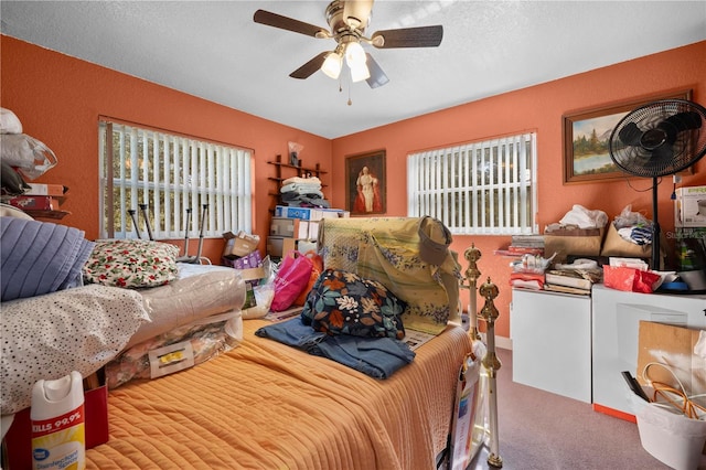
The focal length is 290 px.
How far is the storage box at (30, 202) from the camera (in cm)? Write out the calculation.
Opposite edges: (8, 203), (58, 203)
True size ~ 29.3 cm
Apparent size = 58 - 8 = 50 px
Depth = focal length * true size / apparent size = 290 * 29.3 / 50 = 169.9 cm
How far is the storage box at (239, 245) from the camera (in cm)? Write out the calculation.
Opposite edges: (224, 239), (260, 239)
True size ~ 39.6 cm
Apparent size = 260 - 224 = 36 px
Depth = focal length * true size / apparent size = 290 * 39.6 / 36 = 319.0 cm
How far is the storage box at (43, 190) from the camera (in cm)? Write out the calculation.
Opposite edges: (26, 190), (68, 192)
True size ~ 25.0 cm
Apparent size = sqrt((68 - 26)**2 + (192 - 190)**2) = 42 px
Depth = focal length * true size / apparent size = 290 * 25.0 / 42 = 172.6 cm
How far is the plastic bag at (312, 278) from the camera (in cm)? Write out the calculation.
Opposite edges: (312, 250), (301, 306)
True size ~ 36.6 cm
Apparent size = sqrt((312 - 301)**2 + (306 - 250)**2) = 57 px
Depth = focal length * true size / apparent size = 290 * 36.6 / 57 = 186.2 cm
